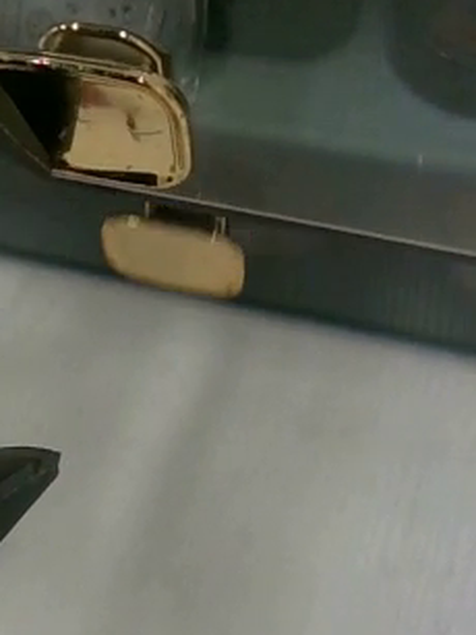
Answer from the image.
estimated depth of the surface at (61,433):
238 mm.
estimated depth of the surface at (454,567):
220 mm.
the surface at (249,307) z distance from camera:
258 mm.
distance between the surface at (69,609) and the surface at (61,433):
51 mm.
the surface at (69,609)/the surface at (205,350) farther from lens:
The surface at (205,350).
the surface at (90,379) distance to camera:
247 mm.
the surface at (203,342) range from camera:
253 mm.
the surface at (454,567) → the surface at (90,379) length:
115 mm.
